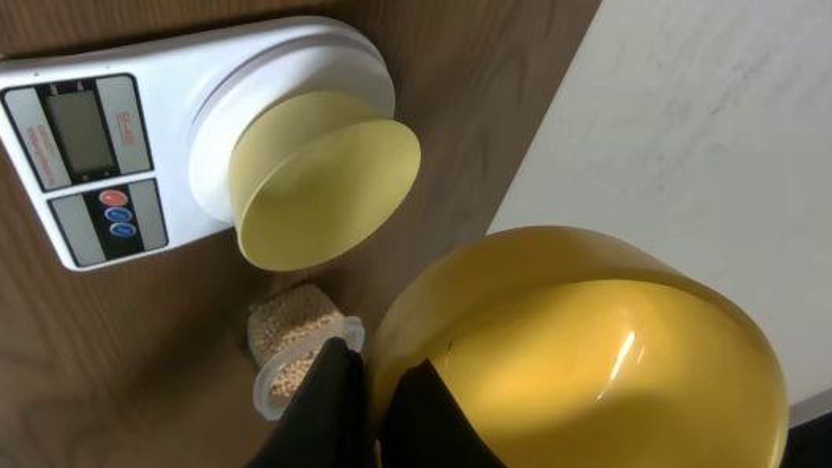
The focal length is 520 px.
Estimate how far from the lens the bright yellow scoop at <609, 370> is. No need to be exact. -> 10cm.
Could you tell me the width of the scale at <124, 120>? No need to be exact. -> 20cm.
